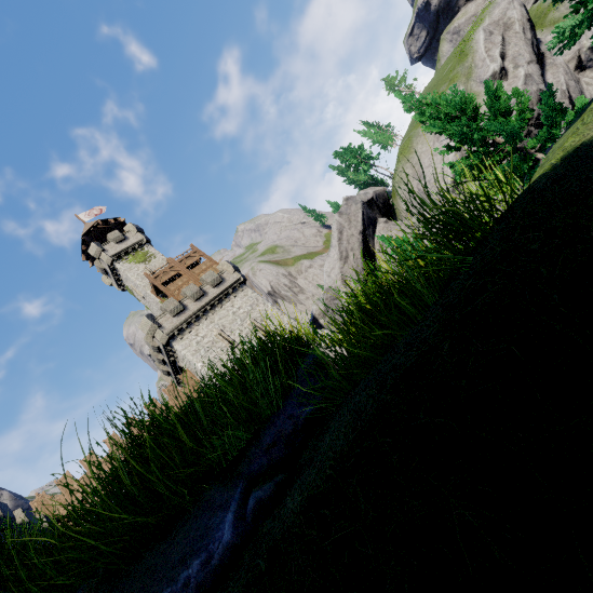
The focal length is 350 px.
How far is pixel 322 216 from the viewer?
73536 millimetres

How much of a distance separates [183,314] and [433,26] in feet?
259

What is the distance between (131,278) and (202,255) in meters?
8.98

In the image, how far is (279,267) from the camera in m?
68.2

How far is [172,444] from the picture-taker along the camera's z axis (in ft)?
8.75

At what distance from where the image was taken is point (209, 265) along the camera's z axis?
3852 centimetres

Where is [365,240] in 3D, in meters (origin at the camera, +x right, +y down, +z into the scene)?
(8.22, -6.74, 42.06)

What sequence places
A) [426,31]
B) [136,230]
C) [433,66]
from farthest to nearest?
1. [433,66]
2. [426,31]
3. [136,230]

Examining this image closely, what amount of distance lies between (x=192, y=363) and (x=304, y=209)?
5182 centimetres

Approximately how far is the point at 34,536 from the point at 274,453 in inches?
144

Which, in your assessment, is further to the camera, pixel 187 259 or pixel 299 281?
pixel 299 281

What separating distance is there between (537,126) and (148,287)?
141 ft

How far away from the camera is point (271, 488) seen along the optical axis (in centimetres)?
228

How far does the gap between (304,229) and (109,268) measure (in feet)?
150

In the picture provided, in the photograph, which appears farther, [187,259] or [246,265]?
[246,265]

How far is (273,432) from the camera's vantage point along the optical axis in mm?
2857

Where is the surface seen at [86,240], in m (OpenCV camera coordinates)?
(-27.71, -7.37, 44.75)

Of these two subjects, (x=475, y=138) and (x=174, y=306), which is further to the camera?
(x=174, y=306)

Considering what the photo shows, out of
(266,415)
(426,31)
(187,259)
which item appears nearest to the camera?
(266,415)

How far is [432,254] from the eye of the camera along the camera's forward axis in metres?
2.13

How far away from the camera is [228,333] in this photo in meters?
32.8

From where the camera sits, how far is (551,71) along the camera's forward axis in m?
38.6

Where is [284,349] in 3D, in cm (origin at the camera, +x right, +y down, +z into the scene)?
(-15, 64, 415)
